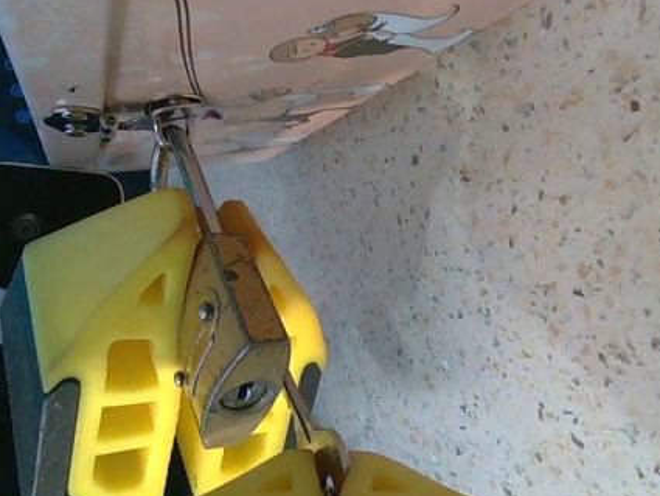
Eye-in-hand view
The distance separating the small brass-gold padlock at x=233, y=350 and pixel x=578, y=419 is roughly 8.6 cm.
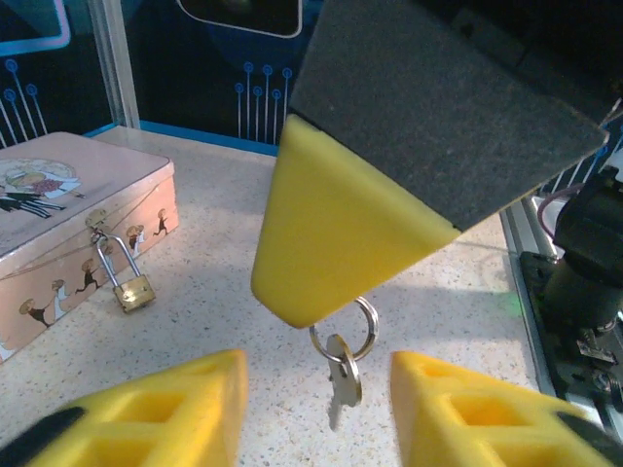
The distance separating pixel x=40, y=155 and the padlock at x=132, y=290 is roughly 20.3 cm.
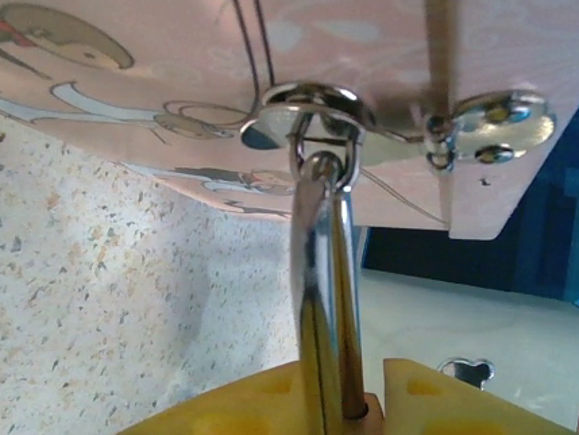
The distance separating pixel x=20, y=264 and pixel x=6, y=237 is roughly 0.9 cm.
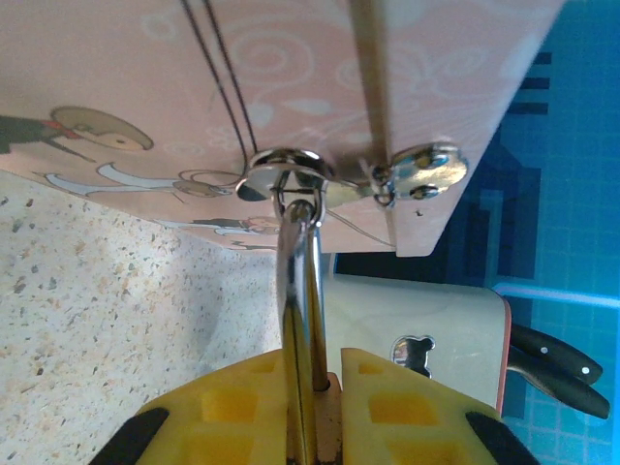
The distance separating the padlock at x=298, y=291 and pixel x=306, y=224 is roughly 1.1 cm.
